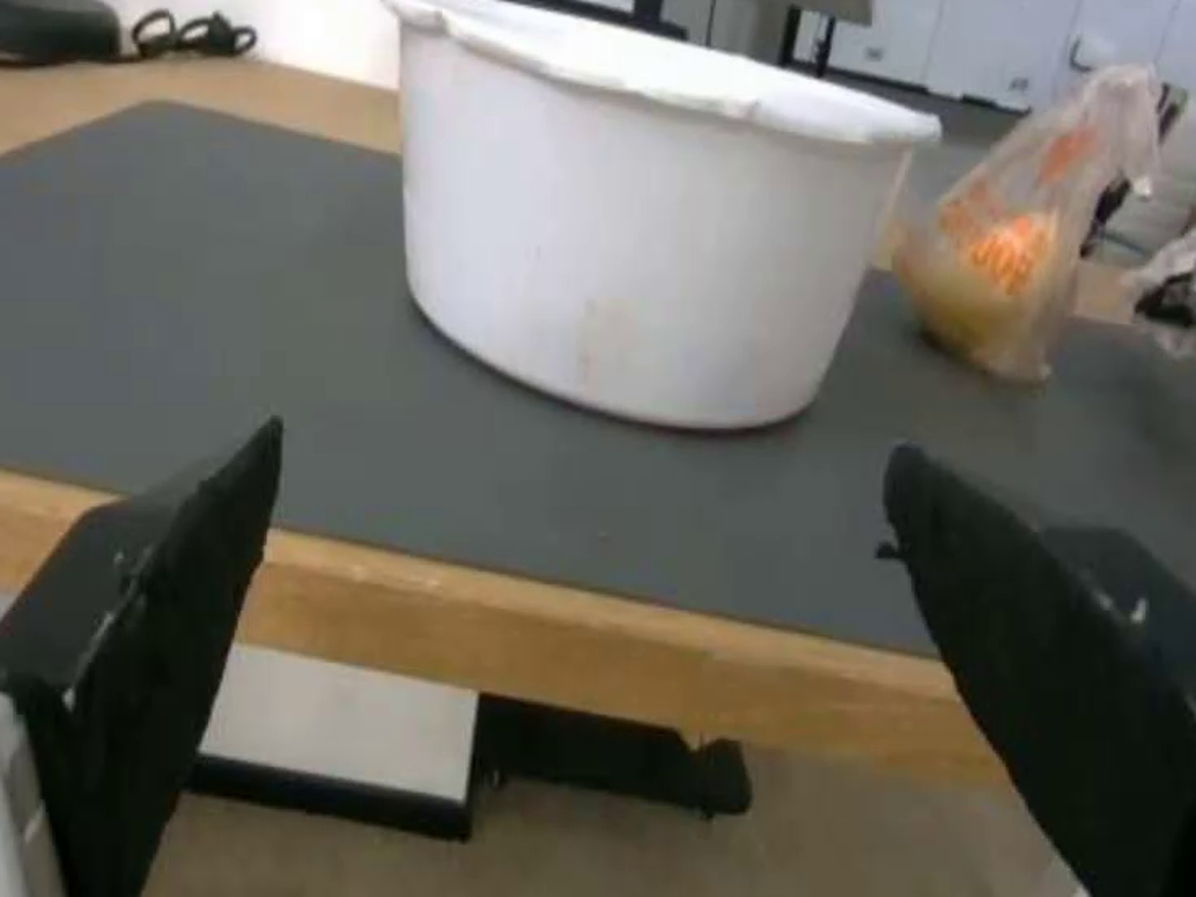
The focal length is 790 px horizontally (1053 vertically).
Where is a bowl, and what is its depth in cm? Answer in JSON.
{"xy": [641, 230], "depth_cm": 26.8}
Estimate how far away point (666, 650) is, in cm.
20.9
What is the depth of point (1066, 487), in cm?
33.1
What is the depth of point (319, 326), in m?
0.313
